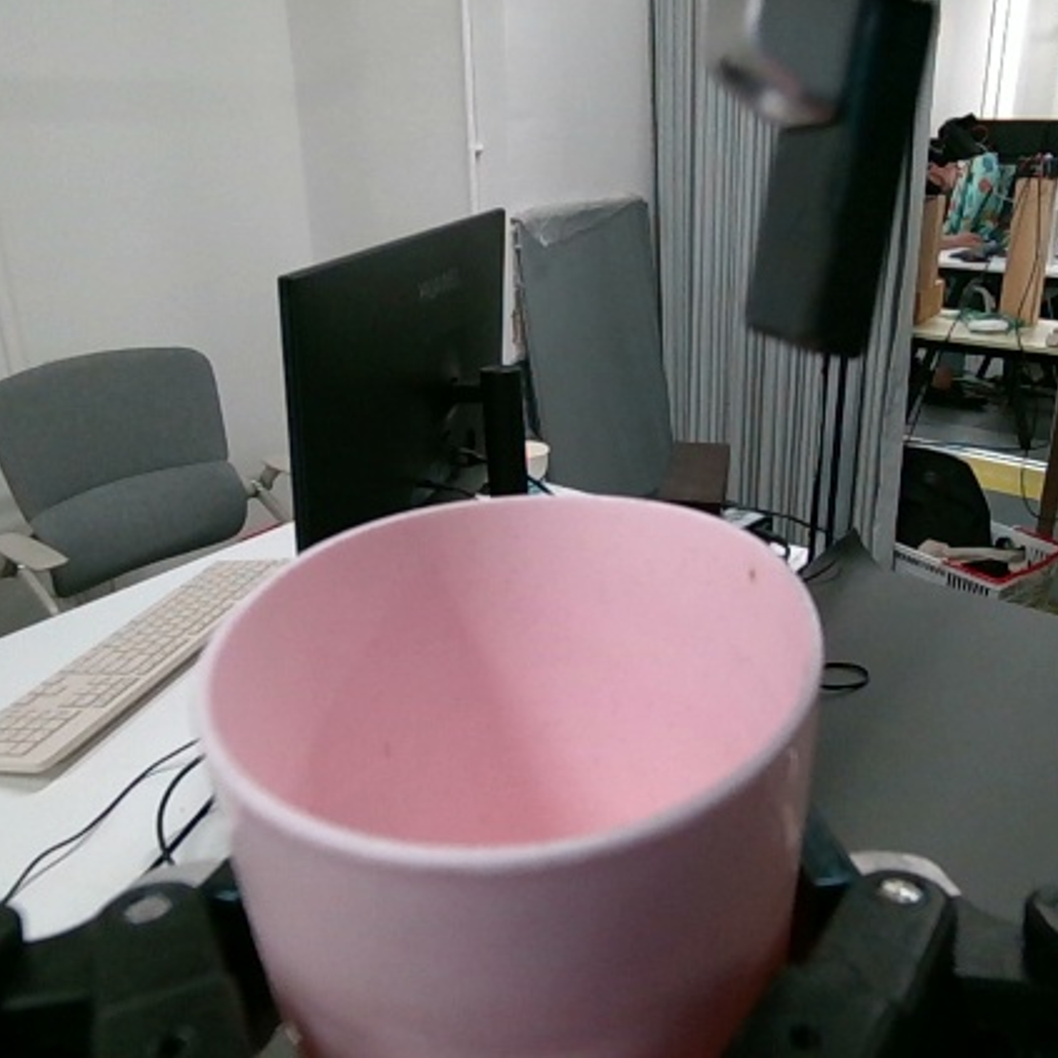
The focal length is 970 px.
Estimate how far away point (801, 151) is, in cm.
19.4
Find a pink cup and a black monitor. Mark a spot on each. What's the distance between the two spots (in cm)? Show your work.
Pink cup: pixel (506, 731), depth ≈ 14.8 cm
Black monitor: pixel (391, 326), depth ≈ 86.0 cm
Difference across the image ≈ 24.8 cm
Depth difference = 86.0 - 14.8 = 71.2 cm
Straight-line distance = √(difference across the image² + depth difference²) = √(24.8² + 71.2²) = 75.4 cm
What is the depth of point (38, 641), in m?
1.116
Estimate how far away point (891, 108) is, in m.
0.187
